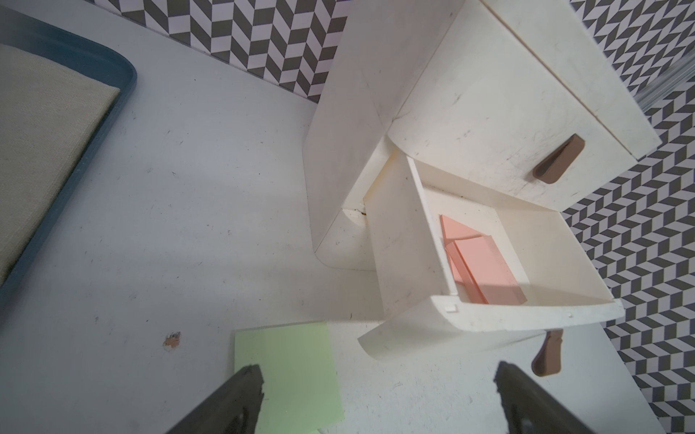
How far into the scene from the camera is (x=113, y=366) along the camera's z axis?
15.5 centimetres

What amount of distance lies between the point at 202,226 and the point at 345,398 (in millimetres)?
195

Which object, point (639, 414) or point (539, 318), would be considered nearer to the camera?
point (539, 318)

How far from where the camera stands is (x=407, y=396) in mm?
240

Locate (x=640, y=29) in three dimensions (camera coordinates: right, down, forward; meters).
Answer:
(0.523, -0.362, 0.463)

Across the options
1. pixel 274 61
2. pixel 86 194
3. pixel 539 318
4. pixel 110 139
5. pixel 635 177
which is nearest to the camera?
pixel 539 318

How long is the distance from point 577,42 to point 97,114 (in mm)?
360

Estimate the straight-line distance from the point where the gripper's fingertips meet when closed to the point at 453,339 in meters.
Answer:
0.059

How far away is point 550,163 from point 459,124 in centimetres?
10.3

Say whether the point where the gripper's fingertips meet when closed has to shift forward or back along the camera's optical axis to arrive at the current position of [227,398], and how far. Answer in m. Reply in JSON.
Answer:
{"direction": "back", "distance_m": 0.019}

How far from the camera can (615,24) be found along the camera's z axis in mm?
450

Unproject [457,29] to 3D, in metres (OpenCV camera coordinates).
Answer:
(0.046, -0.095, 0.122)

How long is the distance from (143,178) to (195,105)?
122mm

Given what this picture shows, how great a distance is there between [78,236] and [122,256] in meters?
0.030

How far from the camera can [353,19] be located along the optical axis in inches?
9.00

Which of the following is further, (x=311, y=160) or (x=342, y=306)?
(x=311, y=160)

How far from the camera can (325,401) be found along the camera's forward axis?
202 mm

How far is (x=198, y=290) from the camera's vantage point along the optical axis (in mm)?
200

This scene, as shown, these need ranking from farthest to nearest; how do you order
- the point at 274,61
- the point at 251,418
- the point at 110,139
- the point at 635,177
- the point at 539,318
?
1. the point at 635,177
2. the point at 274,61
3. the point at 110,139
4. the point at 539,318
5. the point at 251,418

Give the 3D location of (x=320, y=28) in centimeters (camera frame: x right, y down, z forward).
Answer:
(-7.1, -29.6, 38.1)

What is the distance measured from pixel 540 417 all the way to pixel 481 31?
0.149 metres

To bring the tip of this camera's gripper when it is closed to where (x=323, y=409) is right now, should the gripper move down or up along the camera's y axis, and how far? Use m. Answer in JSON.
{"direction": "down", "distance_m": 0.087}

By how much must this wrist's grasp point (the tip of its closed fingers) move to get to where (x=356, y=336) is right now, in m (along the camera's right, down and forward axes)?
(-0.010, 0.050, 0.149)

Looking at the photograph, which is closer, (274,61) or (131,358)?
(131,358)

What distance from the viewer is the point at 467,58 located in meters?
0.127

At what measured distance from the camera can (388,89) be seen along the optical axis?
6.55 inches

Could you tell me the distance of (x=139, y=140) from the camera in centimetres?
24.0
